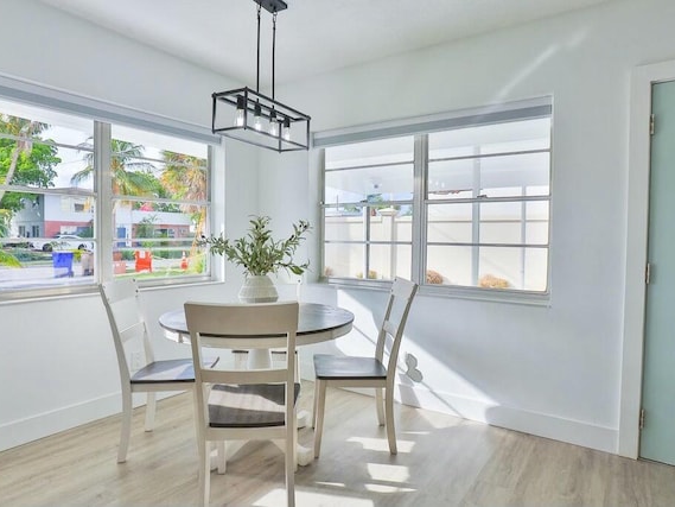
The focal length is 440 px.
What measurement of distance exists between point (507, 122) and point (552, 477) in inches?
84.2

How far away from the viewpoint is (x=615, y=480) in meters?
2.24

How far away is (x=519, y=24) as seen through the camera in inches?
110

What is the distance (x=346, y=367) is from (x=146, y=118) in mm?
2284

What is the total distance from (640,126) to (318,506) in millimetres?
2587

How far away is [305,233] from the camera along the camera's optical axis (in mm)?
3938

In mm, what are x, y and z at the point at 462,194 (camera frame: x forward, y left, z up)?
(3182, -902, 429)

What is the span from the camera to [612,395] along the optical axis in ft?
8.34

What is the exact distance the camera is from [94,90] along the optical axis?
9.43 feet

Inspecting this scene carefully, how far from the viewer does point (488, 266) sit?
309 cm

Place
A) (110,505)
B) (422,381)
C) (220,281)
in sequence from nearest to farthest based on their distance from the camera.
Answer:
(110,505), (422,381), (220,281)

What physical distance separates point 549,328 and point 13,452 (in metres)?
3.21

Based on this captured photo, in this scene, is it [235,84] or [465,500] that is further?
[235,84]

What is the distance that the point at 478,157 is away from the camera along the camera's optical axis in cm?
311

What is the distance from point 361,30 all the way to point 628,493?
120 inches

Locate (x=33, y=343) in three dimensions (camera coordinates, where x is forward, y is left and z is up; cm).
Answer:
(265, 180, -54)

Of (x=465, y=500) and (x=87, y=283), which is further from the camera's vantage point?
(x=87, y=283)

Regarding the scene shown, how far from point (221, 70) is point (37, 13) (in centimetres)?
134

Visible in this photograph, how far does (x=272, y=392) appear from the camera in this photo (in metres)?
2.16

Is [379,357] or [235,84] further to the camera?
[235,84]

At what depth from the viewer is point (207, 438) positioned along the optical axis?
1.86m

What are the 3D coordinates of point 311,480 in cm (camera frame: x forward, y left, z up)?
(223, 13, -114)

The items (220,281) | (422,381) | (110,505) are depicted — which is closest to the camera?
(110,505)
